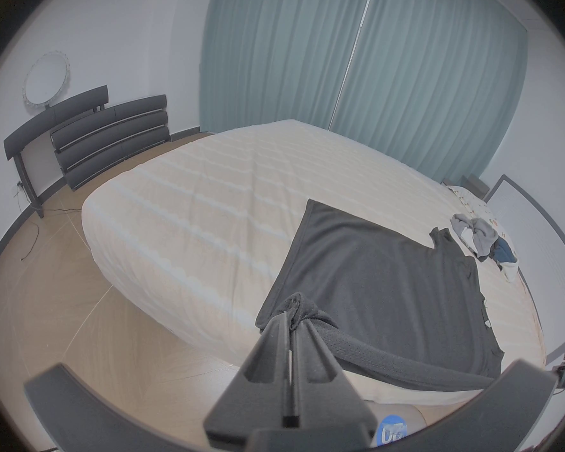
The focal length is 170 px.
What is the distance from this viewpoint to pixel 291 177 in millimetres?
465

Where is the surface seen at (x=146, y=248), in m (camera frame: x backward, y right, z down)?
(-0.224, -0.220, 0.034)

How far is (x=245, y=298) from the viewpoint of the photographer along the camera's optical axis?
207 mm

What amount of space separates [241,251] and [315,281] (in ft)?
0.405

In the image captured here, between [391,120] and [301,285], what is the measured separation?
168.2 cm

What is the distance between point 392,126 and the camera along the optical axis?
1.192 meters

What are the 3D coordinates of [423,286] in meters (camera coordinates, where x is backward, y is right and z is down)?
(-0.265, 0.296, 0.125)

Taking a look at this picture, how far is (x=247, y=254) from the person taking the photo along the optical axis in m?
0.255

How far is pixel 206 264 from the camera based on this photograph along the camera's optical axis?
0.228m

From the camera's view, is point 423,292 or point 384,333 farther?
point 423,292

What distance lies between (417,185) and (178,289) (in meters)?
1.128

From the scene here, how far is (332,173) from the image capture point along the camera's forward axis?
21.96 inches

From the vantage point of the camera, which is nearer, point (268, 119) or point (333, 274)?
point (333, 274)

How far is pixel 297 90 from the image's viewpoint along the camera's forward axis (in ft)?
4.328

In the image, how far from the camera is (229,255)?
0.247m

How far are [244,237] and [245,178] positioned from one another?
0.649 feet

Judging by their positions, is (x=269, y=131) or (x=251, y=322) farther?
(x=269, y=131)

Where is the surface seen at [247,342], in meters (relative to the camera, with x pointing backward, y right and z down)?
(-0.183, -0.047, 0.148)

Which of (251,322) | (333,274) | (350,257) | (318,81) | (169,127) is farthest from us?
(169,127)

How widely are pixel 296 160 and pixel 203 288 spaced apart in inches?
20.14

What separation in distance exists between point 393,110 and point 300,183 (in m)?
1.442

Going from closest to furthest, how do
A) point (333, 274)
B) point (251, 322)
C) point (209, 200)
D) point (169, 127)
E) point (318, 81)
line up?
point (251, 322) → point (333, 274) → point (209, 200) → point (318, 81) → point (169, 127)

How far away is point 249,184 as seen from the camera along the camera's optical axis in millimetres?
397
